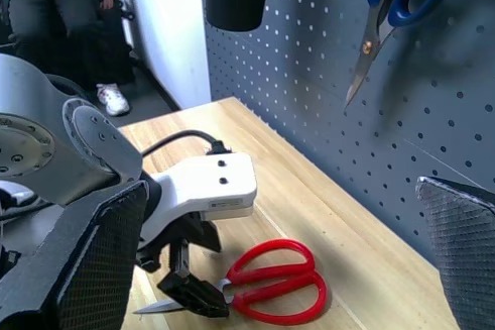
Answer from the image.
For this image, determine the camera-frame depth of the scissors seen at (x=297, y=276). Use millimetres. 361 mm
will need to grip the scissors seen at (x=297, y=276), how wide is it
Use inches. 3.3 in
